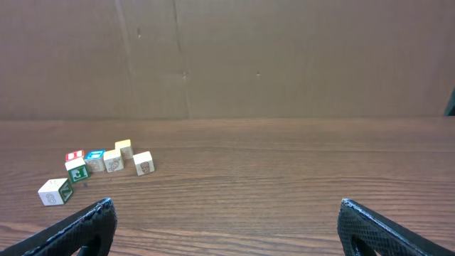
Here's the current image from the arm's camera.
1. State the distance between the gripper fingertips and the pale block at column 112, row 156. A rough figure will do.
40 cm
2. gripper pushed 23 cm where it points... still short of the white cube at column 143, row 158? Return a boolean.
true
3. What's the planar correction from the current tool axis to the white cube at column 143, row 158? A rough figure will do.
left 15 cm, down 16 cm
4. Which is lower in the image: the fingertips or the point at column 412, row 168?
the fingertips
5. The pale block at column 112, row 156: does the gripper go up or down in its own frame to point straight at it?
down
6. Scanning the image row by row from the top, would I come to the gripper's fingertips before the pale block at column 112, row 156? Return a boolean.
false
